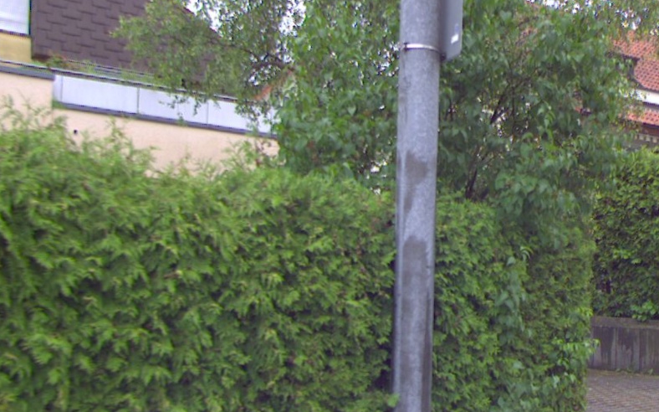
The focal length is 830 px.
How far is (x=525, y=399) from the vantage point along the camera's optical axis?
17.2 ft

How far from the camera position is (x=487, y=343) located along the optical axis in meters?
5.41

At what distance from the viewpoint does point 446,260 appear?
207 inches

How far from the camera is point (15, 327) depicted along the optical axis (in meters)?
3.65

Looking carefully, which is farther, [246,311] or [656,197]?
[656,197]

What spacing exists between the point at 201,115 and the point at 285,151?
381 inches

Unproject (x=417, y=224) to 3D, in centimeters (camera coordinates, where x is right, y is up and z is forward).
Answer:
(52, -10, 484)

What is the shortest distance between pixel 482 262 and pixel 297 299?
5.29 ft

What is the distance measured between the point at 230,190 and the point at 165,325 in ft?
2.85

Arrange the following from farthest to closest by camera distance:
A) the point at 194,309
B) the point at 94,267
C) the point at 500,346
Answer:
1. the point at 500,346
2. the point at 194,309
3. the point at 94,267

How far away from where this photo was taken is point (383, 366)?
4936 mm

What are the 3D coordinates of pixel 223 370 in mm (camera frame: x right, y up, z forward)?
(-525, -795, 4180)

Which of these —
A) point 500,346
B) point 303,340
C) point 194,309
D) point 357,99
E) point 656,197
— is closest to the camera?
point 194,309

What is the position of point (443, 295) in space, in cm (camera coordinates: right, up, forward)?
(72, -54, 516)

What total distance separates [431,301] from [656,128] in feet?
73.8

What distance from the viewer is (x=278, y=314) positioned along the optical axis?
14.4 feet

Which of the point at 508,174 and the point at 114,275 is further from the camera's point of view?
the point at 508,174

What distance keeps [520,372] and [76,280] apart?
3.27 m

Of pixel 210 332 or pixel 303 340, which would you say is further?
pixel 303 340

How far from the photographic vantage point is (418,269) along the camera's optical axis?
4792 millimetres

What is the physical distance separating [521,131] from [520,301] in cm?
143

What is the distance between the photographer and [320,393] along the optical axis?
463cm

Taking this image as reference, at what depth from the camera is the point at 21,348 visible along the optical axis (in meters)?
3.67
